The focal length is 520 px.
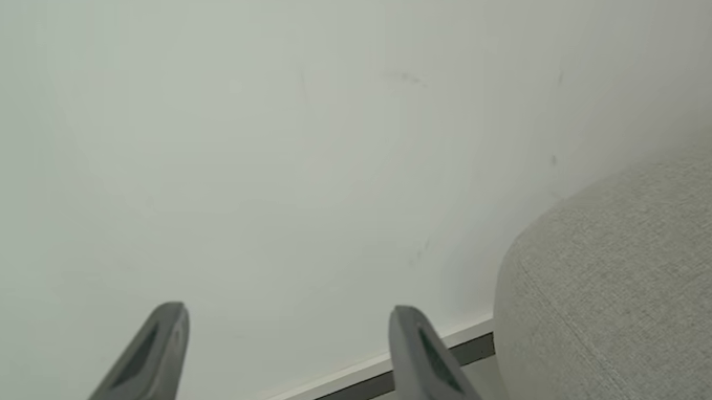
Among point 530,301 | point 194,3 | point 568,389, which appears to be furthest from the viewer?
point 194,3

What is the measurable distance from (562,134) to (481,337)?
0.297 metres

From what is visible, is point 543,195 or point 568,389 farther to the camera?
point 543,195

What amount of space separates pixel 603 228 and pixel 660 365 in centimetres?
12.4

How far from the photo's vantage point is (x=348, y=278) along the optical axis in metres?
0.712

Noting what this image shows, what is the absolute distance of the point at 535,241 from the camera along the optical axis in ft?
1.378

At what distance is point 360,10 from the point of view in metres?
0.593

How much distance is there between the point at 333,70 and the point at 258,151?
0.128 metres

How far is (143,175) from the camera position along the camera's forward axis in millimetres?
630

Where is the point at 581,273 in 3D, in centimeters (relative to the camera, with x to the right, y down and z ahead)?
(14.9, 5.0, 35.6)

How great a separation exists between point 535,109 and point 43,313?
71.3 centimetres

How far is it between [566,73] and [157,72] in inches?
18.29

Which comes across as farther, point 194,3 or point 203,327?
point 203,327

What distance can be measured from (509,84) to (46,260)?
63.0cm

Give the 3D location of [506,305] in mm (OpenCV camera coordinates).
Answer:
(121, 85, 422)

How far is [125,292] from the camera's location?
2.245 ft

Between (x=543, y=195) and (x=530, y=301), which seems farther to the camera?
(x=543, y=195)

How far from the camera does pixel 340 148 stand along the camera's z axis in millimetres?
644

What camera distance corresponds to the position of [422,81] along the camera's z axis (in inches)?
24.67

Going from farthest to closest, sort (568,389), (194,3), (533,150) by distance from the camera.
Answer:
1. (533,150)
2. (194,3)
3. (568,389)

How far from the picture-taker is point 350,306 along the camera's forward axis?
730 millimetres

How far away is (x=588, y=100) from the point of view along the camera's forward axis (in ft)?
2.149

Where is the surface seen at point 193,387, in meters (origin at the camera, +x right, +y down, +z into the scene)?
(-0.257, 0.295, 0.758)
